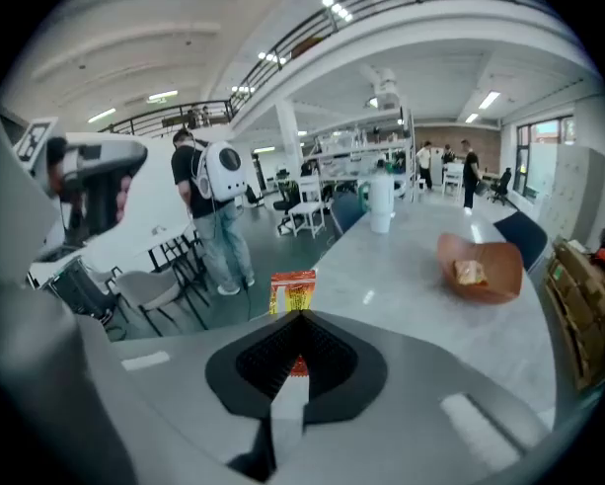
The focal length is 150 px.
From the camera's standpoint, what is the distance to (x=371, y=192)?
0.49 metres

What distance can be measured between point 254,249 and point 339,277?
6.964ft

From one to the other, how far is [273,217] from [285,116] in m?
2.23

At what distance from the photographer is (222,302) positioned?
1.42 m

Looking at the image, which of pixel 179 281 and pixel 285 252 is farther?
pixel 285 252

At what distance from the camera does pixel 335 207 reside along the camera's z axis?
73.4 centimetres

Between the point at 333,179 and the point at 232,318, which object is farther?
the point at 333,179

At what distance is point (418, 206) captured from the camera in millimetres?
690

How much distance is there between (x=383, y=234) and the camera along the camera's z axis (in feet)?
1.76

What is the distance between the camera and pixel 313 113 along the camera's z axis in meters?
3.18

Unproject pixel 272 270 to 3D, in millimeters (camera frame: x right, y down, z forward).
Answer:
(-358, 335, 1774)

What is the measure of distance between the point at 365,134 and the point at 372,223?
1.95m

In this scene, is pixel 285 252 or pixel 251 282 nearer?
pixel 251 282

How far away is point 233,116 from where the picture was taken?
3.52m

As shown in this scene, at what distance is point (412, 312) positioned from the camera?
0.25m

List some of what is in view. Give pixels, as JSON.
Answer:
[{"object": "little red-and-yellow snack packet", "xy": [292, 291]}]

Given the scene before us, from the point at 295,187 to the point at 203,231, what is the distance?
1693 millimetres

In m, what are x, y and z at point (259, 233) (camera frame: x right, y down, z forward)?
(-0.861, -0.175, 2.894)
